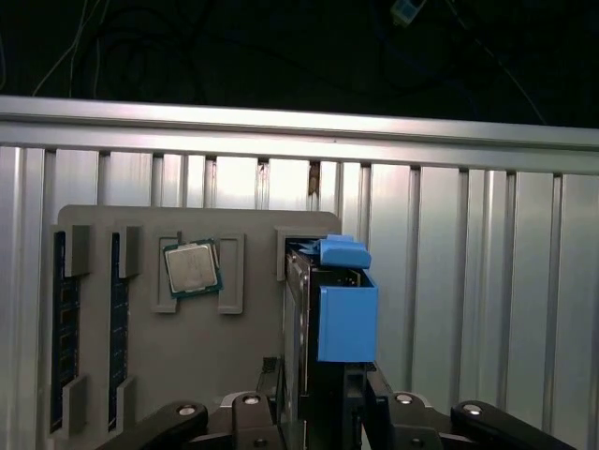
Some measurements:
Query: How far into the scene is pixel x=458, y=217, counting from the camera in centimeters?
Result: 29.4
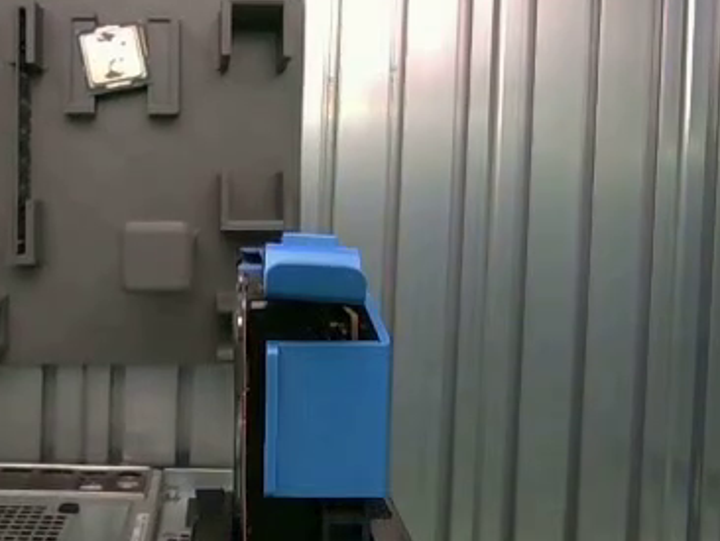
Query: How far into the scene is pixel x=604, y=522, counting from the camera in centimeters?
Result: 50.7
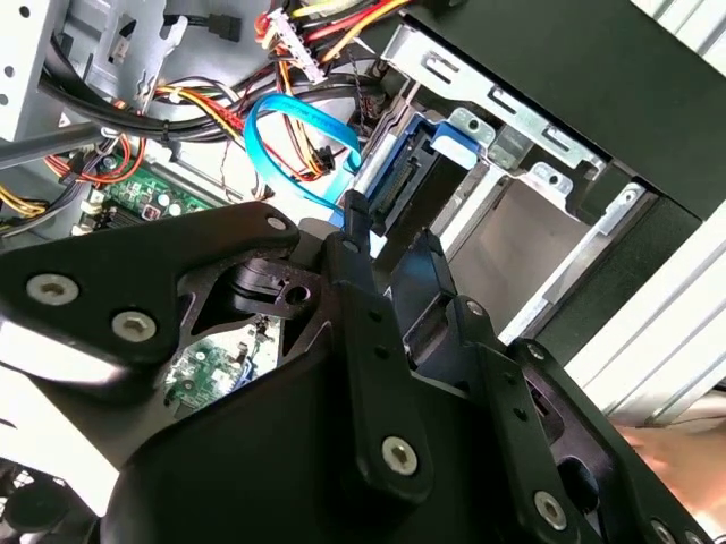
Query: How far into the scene is pixel x=418, y=207, counting from the camera in centimeters?
Result: 17.1
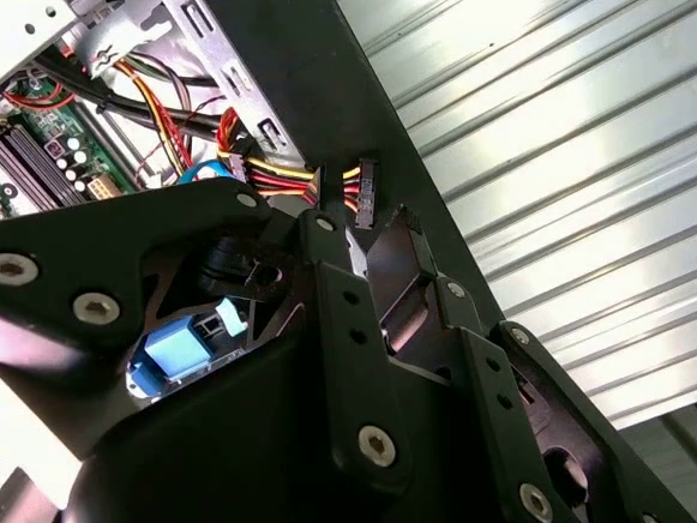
Query: How far into the scene is pixel x=637, y=304, counting from the camera in centimeters?
Result: 39.9
